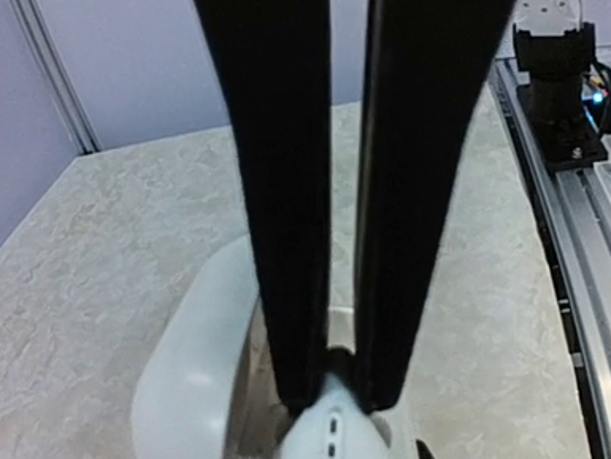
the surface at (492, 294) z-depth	41.1 cm
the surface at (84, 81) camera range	89.1 cm
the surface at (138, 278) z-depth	55.8 cm
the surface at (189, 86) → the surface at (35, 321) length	47.4 cm
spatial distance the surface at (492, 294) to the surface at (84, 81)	79.1 cm
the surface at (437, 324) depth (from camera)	40.4 cm
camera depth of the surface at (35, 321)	54.6 cm
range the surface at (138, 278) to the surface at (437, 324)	31.9 cm
